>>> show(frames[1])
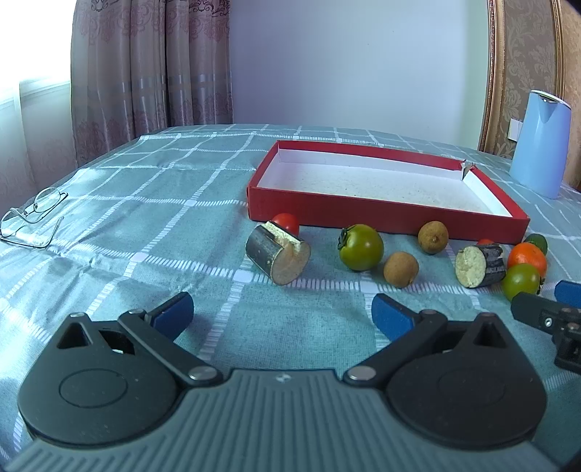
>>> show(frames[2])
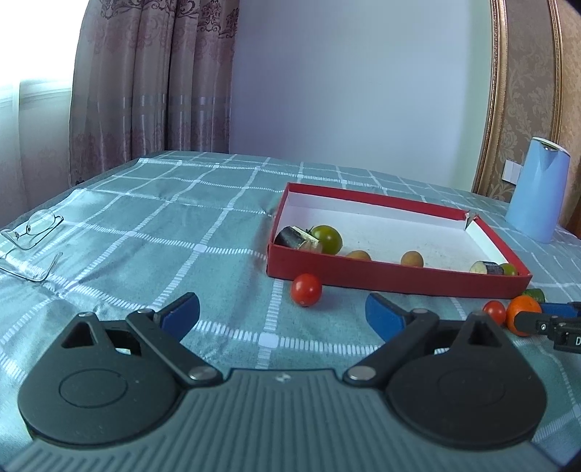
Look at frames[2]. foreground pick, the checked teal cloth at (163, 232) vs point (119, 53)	the checked teal cloth at (163, 232)
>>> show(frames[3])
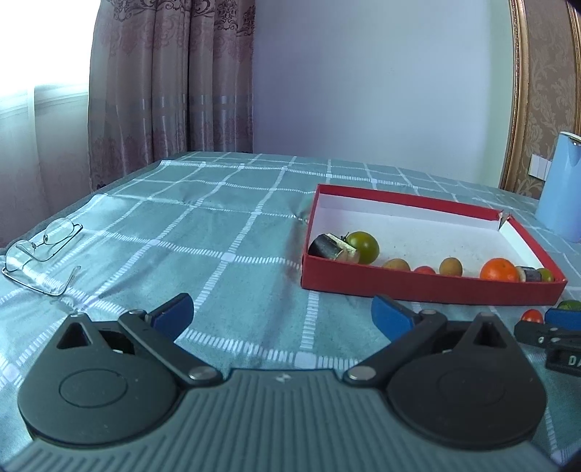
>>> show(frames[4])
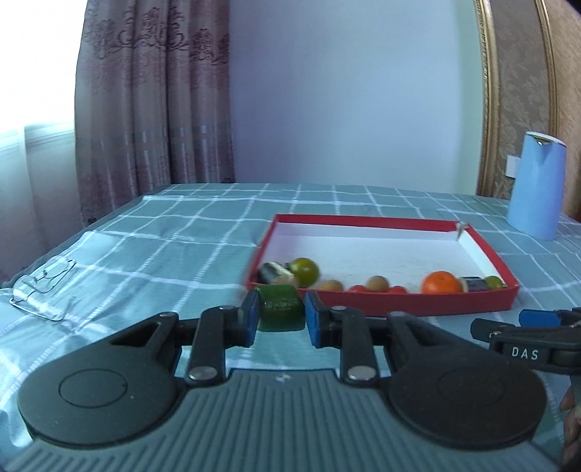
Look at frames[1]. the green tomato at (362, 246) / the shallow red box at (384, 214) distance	5.9 cm
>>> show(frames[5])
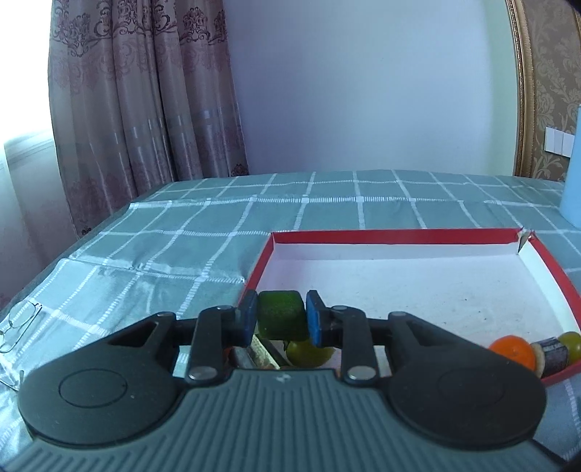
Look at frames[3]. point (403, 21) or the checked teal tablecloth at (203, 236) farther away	point (403, 21)
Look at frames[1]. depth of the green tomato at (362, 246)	18.6 cm
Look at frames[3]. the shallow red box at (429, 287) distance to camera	19.9 cm
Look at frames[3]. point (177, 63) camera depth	76.0 cm
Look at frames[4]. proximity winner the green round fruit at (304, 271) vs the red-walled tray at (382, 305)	the red-walled tray
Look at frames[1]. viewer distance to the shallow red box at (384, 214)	22.8 cm
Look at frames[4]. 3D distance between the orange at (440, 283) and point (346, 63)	112.6 cm
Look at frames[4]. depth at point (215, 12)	102.8 cm
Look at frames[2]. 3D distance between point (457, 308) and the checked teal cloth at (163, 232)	32.5 cm
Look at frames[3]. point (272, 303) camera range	20.7 cm
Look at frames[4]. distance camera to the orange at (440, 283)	24.4 cm
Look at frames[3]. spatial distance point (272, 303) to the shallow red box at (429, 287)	13.1 cm
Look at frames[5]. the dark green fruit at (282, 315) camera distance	13.6 cm
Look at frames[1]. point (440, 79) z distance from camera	87.6 cm
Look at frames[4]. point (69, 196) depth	71.8 cm
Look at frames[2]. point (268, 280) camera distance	23.9 cm
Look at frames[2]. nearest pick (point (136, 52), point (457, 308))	point (457, 308)
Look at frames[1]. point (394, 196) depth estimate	31.0 cm
